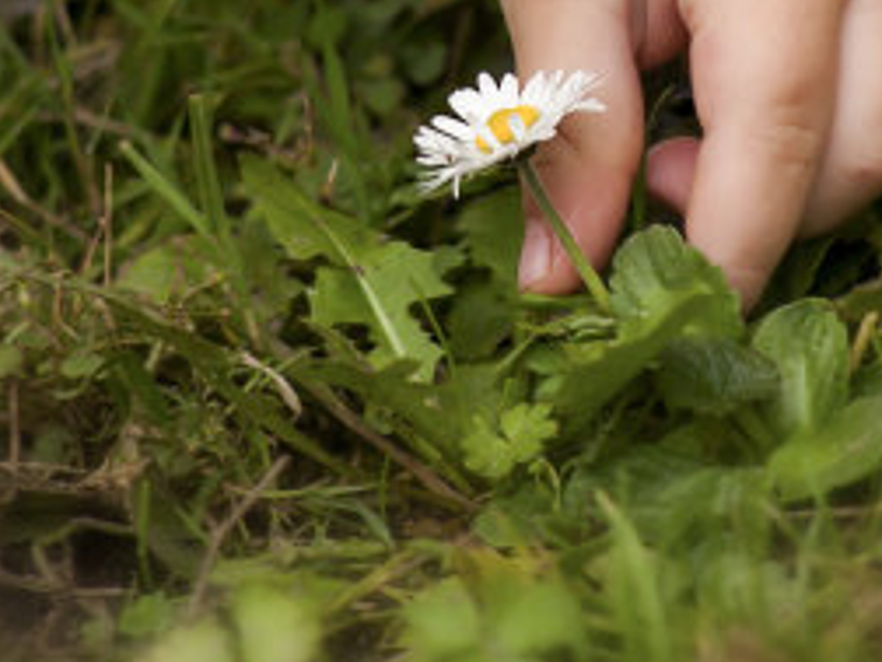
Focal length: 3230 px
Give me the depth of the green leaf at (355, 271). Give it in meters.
roughly 0.392 m

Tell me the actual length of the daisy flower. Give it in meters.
roughly 0.023 m

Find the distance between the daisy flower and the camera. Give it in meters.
roughly 0.380 m

